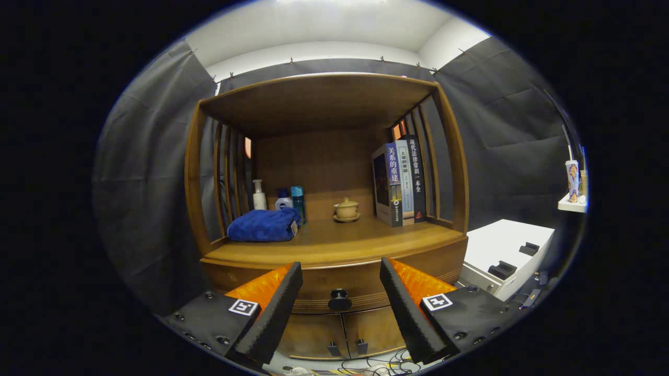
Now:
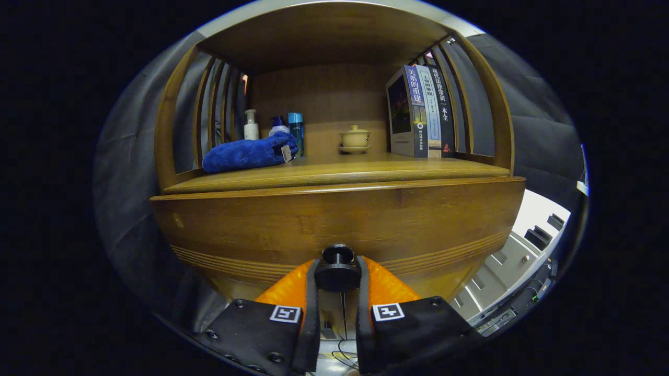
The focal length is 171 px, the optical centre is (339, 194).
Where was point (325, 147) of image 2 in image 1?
[322, 213]
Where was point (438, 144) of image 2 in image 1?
[411, 214]
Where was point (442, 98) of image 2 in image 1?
[416, 171]
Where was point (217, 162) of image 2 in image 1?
[242, 236]
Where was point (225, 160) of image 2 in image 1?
[249, 235]
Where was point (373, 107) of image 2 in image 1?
[361, 174]
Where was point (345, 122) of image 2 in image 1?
[337, 192]
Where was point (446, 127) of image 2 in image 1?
[418, 197]
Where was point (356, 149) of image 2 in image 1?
[348, 219]
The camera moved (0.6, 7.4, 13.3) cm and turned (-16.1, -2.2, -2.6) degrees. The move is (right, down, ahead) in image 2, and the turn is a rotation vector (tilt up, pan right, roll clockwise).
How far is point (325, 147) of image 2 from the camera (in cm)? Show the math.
In image 1: (322, 213)
Lens distortion: too large to triangulate
Depth by eye ≈ 57.4 cm
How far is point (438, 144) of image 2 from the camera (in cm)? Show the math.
In image 1: (411, 214)
Lens distortion: too large to triangulate
Depth by eye ≈ 33.2 cm
